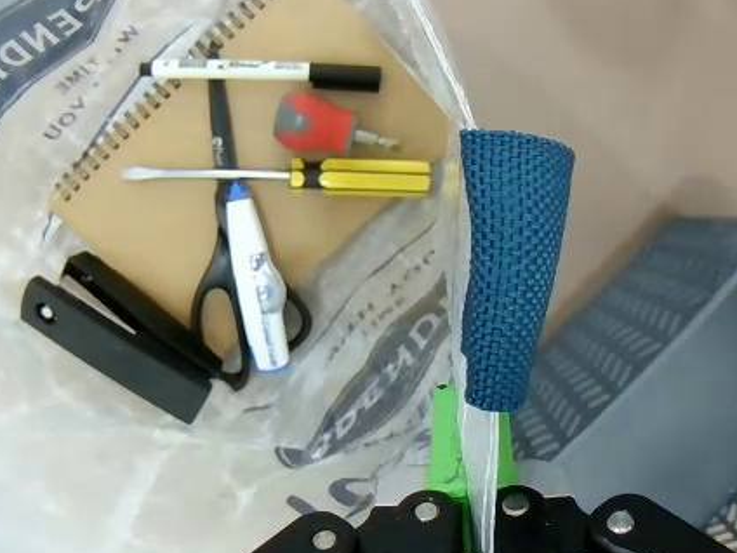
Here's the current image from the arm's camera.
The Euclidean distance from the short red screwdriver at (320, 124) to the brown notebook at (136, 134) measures 6.7 cm.
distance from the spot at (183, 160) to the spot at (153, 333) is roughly 6.1 cm
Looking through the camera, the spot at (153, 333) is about 21.6 cm away.
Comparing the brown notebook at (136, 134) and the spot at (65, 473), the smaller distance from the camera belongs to the brown notebook at (136, 134).
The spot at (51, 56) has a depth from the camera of 21.4 cm.
